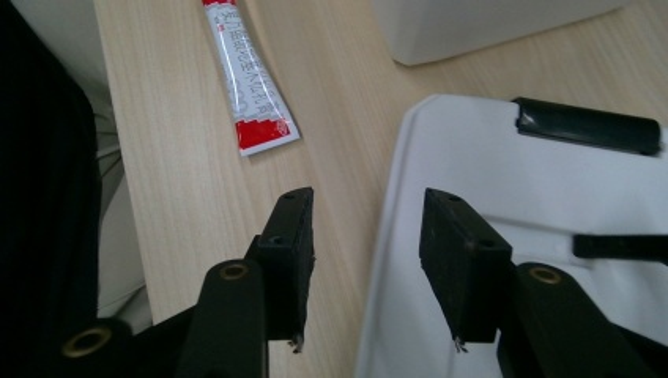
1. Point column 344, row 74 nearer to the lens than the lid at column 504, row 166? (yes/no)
no
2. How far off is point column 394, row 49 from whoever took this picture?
Roughly 19.3 centimeters from the viewpoint.
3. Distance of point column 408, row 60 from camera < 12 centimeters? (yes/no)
no
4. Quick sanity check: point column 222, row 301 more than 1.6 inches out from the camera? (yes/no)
yes
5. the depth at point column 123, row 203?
28.3 centimeters from the camera.
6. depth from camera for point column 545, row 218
Roughly 16.4 centimeters.
